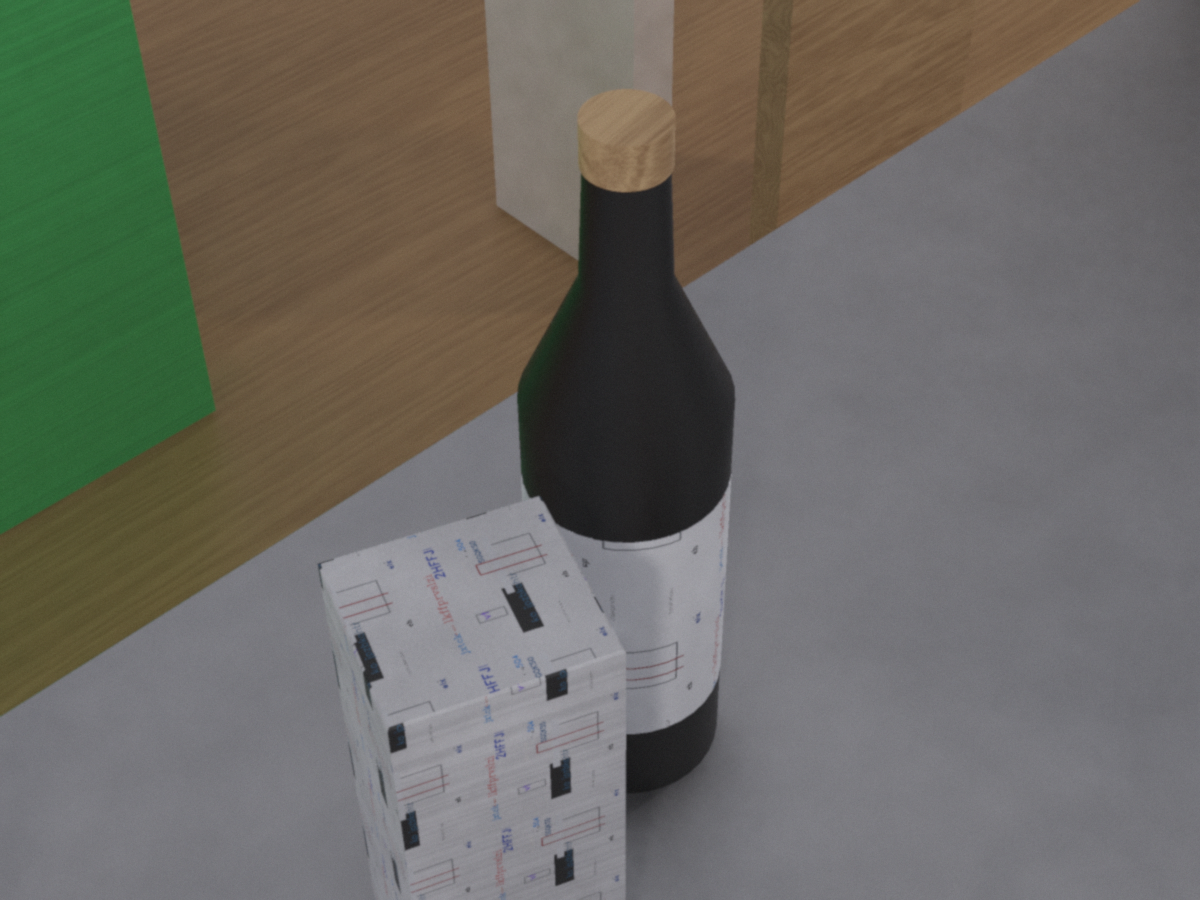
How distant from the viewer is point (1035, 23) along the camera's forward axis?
271.7 cm

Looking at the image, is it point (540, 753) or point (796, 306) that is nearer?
point (540, 753)

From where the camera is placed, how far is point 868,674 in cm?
80.4

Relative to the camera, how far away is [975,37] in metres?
2.693

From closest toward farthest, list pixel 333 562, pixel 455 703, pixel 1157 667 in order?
pixel 455 703 → pixel 333 562 → pixel 1157 667

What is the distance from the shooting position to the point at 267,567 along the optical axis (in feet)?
2.790

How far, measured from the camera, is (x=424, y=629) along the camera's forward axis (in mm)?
569

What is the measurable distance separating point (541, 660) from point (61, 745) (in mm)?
308

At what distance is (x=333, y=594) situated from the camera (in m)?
0.579

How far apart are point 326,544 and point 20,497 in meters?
1.255

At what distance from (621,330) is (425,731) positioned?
0.148m

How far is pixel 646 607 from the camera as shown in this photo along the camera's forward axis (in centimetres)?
68.2

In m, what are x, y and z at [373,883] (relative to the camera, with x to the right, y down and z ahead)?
(-0.085, 0.163, 0.713)

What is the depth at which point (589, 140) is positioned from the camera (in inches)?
22.47

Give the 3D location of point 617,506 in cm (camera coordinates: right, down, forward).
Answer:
(0.6, 1.9, 64.4)

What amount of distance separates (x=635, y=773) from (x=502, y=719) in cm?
20.3

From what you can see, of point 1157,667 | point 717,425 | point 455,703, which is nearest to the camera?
point 455,703

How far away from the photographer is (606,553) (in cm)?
66.1

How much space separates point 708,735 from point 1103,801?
0.160m

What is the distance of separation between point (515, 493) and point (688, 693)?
0.184 meters

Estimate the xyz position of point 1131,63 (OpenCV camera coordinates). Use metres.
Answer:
(0.317, -0.231, 1.129)

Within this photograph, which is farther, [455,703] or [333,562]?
[333,562]

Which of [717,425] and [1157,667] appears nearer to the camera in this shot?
[717,425]
